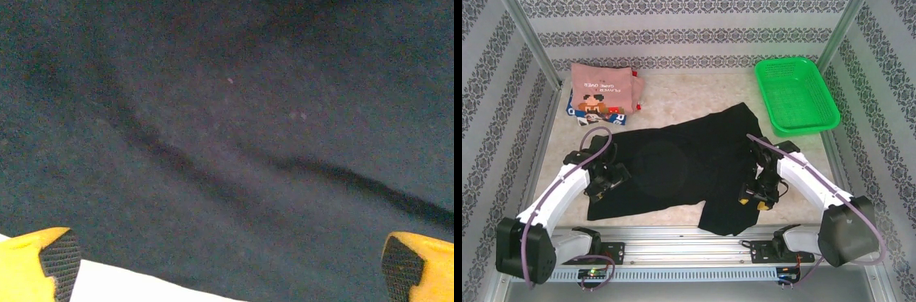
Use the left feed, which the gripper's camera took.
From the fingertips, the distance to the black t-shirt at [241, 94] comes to 3.0 in.
